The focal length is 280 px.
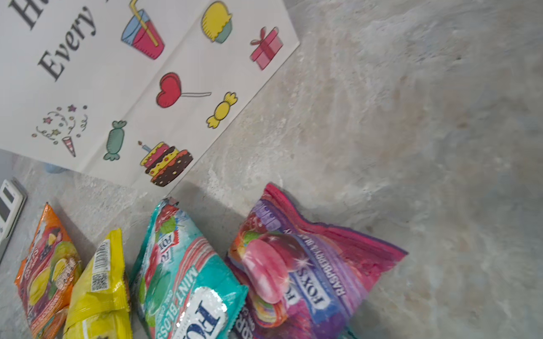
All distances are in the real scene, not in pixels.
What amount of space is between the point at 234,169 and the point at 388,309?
0.568 feet

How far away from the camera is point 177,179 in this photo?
307mm

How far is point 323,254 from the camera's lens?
187 millimetres

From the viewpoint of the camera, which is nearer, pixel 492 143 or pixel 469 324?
pixel 469 324

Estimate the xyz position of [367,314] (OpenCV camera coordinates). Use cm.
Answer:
(6.9, 10.3, 22.0)

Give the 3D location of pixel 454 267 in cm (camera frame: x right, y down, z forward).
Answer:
(12.1, 6.3, 21.2)

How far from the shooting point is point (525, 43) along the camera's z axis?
236 millimetres

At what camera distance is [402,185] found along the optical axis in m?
0.236

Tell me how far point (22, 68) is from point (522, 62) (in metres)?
0.324

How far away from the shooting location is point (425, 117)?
0.244 m

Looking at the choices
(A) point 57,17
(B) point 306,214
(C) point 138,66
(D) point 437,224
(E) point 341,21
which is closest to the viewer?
(A) point 57,17

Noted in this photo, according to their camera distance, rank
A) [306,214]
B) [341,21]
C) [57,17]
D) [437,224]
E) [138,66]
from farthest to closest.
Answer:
[341,21] → [306,214] → [437,224] → [138,66] → [57,17]

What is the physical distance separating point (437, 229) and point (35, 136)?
288 mm

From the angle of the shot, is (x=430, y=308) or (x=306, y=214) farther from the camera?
(x=306, y=214)

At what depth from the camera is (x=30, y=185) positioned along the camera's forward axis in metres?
0.430

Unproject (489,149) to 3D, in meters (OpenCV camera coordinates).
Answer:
(0.145, -0.011, 0.225)

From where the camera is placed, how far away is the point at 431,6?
10.47 inches

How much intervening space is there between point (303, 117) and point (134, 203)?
0.224 meters

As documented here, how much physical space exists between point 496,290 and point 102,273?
0.314m

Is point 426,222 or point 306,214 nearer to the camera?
point 426,222

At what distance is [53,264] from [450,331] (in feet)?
1.356

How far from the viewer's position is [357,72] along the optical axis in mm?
273

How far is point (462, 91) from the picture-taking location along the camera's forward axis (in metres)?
0.240
